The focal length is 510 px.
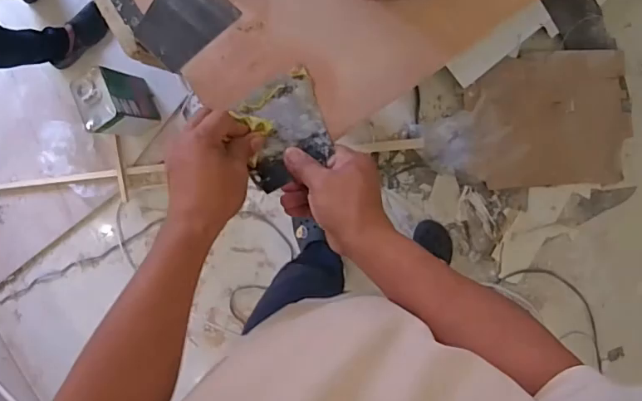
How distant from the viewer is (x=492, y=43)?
119.1 cm

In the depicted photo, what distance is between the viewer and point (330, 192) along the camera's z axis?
17.89 inches

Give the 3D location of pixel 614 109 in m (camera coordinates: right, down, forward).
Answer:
(0.778, -0.230, 1.173)

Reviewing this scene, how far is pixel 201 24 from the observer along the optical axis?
1.688ft

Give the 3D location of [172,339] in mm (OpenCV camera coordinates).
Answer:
(-115, 111, 382)

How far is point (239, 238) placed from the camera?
4.370 ft

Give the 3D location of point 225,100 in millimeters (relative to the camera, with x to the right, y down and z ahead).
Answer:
(-97, -103, 516)

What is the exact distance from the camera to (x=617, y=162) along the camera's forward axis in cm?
118.7

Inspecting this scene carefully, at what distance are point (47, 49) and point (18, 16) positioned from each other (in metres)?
0.389

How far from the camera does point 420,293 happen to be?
15.93 inches

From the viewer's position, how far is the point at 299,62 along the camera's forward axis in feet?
1.640

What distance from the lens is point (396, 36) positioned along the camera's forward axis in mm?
487

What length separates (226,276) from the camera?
1.343 m
